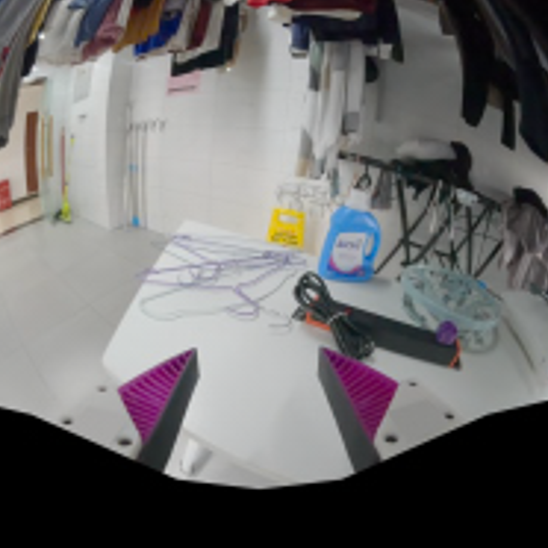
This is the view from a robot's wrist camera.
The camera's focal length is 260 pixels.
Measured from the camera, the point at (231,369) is 36.6 cm away.
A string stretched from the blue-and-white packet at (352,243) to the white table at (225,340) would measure 38.3 cm.
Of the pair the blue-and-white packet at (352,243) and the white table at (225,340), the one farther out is the blue-and-white packet.
